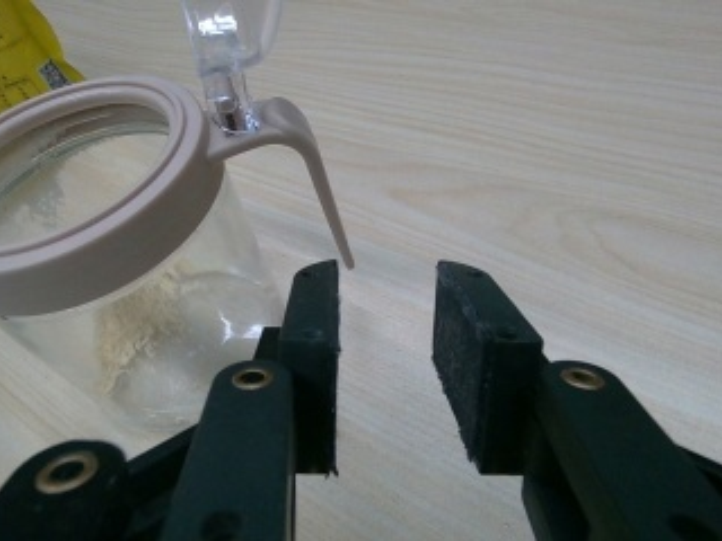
nearer the camera? the jar seen at (93,246) or point (650,194)
Reply in plain English.
Answer:
Weighing the jar seen at (93,246) against point (650,194) for camera distance, the nearer is the jar seen at (93,246).
how far away is point (533,298) from the camera in this shot
I need it in millimeters. Reply in plain English.
Answer:
Looking through the camera, point (533,298) is about 190 millimetres away.
Compared with point (240,174), is point (456,228) farther from the camera?
Answer:
No.
distance camera point (260,249)
I need it in millimeters. Reply in plain English.
Answer:
Point (260,249) appears at a camera distance of 224 millimetres.
Work out how far point (265,219) is from the camera's viewpoint. I need it in millimeters. Reply in plain English.
Answer:
From the viewpoint of this photo, point (265,219) is 237 millimetres away.
How far away does point (206,43) sit from the point where this was shot? I need it in millimeters. Reply in plain English.
Answer:
From the lens, point (206,43) is about 117 millimetres away.
In three-dimensional space, how far apart are the jar seen at (93,246) and point (650,194)? I need it in millimeters. Reply in plain English.
Answer:
The actual distance between the jar seen at (93,246) and point (650,194) is close to 218 millimetres.
Any idea how far point (265,219) is from point (533,298)? I need it in millimeters. Reply in plain English.
Answer:
A string stretched from point (265,219) to point (533,298) would measure 127 millimetres.
